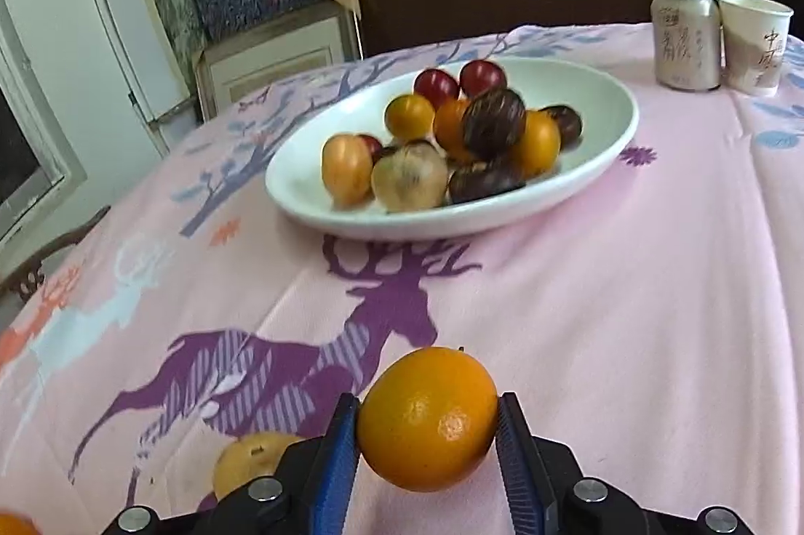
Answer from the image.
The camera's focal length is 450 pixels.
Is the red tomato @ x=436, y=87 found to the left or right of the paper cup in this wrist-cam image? left
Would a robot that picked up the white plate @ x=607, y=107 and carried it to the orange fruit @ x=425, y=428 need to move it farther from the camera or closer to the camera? closer
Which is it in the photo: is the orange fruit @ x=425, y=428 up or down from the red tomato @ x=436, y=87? down
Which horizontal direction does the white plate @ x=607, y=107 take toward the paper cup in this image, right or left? right
